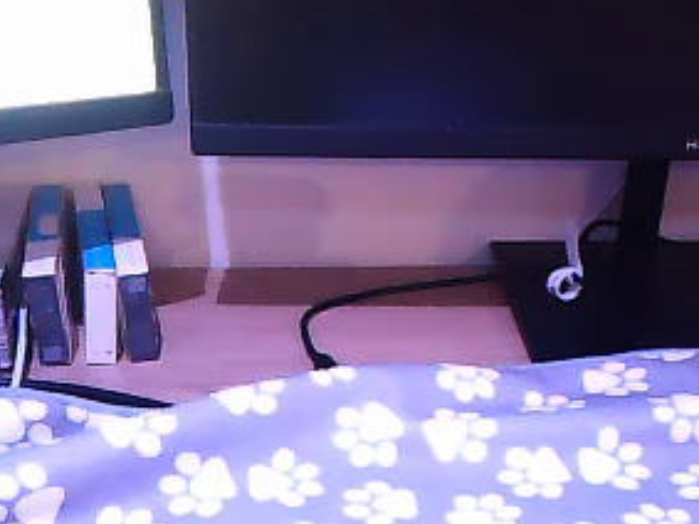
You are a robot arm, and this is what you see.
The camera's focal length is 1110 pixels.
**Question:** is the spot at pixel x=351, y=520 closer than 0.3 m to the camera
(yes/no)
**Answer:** No.

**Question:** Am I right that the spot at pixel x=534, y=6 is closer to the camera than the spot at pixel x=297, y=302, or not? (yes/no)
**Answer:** Yes.

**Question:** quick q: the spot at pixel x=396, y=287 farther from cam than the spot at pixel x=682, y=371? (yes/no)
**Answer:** Yes.

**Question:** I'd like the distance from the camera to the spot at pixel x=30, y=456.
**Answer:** 0.469 m.

